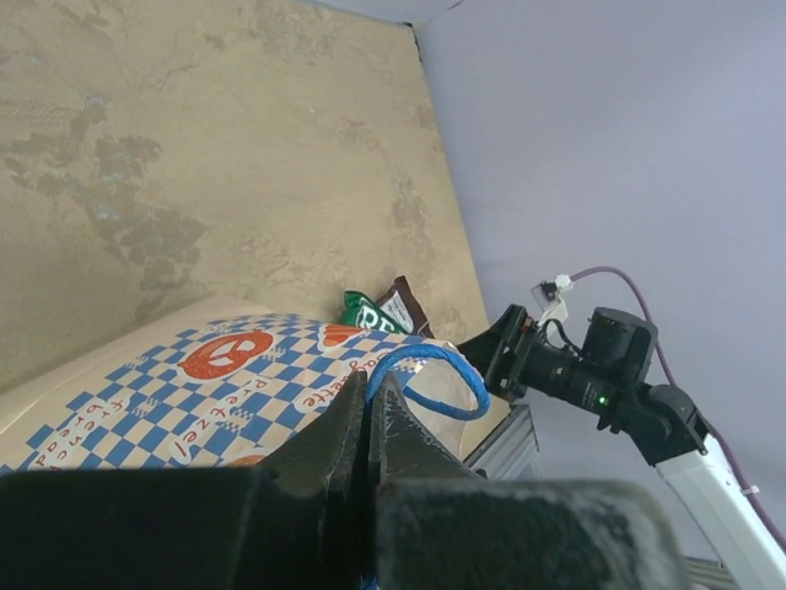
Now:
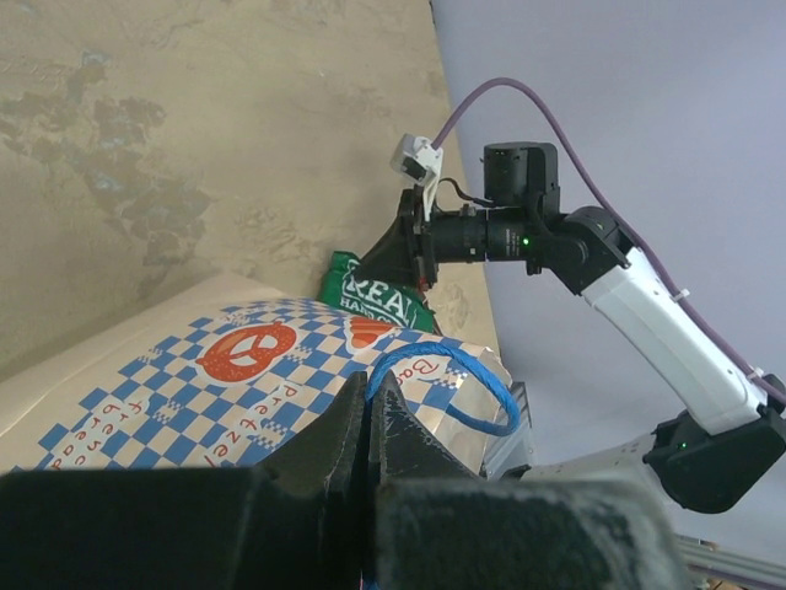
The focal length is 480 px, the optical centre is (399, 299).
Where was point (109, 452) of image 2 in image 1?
[89, 446]
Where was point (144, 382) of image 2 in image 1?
[127, 384]
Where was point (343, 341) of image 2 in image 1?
[315, 341]
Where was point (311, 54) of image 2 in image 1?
[301, 92]
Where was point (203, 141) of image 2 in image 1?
[198, 174]
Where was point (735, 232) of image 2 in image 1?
[722, 243]
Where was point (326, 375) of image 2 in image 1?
[295, 369]
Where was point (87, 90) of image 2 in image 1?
[89, 129]
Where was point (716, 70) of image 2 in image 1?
[689, 89]
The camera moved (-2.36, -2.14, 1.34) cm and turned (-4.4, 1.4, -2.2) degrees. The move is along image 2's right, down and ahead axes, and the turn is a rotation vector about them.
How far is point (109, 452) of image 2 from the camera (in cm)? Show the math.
Match in image 1: (89, 446)
Lens distortion: small
Corrected for the turn = (89, 446) rotated by (4.4, -1.4, 2.2) degrees = (74, 396)
Parallax in y = 396 - 452 = -56 px
Pixels from centre = 396 - 299 = 97 px
Depth = (focal length * move down - pixels from centre * move ahead) / parallax = (480 * (-2.14) - 97 * 1.34) / (-56) = (-1027.2 - 129.98) / (-56) = -1157.18 / (-56) = 20.7 cm
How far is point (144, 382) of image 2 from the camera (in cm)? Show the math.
Match in image 1: (127, 384)
Lens distortion: small
Corrected for the turn = (127, 384) rotated by (4.4, -1.4, 2.2) degrees = (112, 337)
Parallax in y = 337 - 382 = -45 px
Pixels from centre = 337 - 299 = 38 px
Depth = (focal length * move down - pixels from centre * move ahead) / parallax = (480 * (-2.14) - 38 * 1.34) / (-45) = (-1027.2 - 50.92) / (-45) = -1078.12 / (-45) = 24.0 cm
